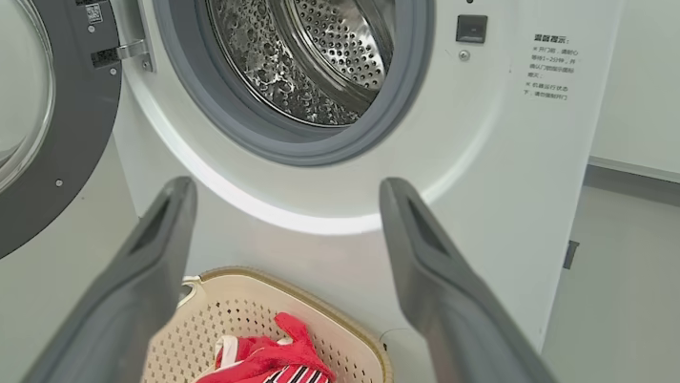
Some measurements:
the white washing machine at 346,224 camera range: 52 centimetres
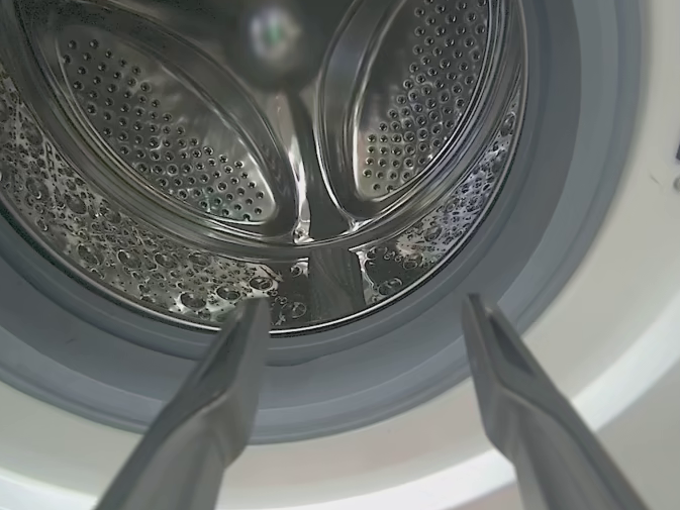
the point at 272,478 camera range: 30 centimetres
